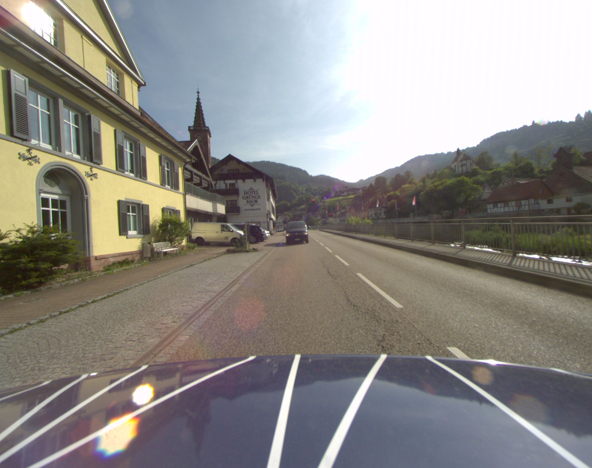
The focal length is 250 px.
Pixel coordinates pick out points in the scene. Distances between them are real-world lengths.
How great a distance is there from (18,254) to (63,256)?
99 centimetres

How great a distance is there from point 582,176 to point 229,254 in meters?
88.1

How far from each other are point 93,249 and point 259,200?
106ft

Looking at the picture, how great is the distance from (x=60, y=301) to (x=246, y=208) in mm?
35846

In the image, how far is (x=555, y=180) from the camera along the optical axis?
6497 centimetres

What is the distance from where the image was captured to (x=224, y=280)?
8231 millimetres

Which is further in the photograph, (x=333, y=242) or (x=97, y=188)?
(x=333, y=242)

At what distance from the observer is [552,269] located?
22.5 feet

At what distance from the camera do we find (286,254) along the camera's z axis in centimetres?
1510

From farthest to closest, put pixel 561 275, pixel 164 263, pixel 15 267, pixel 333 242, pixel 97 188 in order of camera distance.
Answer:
pixel 333 242
pixel 164 263
pixel 97 188
pixel 15 267
pixel 561 275

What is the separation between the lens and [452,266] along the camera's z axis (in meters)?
8.62

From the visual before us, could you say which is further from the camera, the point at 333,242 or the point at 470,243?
the point at 333,242

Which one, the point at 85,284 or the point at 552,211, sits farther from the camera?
the point at 552,211

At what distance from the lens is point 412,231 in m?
15.0

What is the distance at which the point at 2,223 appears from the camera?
6849 mm

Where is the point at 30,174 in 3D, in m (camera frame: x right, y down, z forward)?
(-7.85, -1.76, 7.57)

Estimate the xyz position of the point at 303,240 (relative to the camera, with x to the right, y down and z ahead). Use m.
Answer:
(0.60, 0.55, 20.68)

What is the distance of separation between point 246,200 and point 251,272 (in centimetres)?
3309

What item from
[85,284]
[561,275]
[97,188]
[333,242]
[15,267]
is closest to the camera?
[561,275]

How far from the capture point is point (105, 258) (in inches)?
409

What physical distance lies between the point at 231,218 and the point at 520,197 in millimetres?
65774

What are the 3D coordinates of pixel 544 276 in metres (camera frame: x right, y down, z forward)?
(6.08, 1.04, 6.20)

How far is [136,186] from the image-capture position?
1262 cm
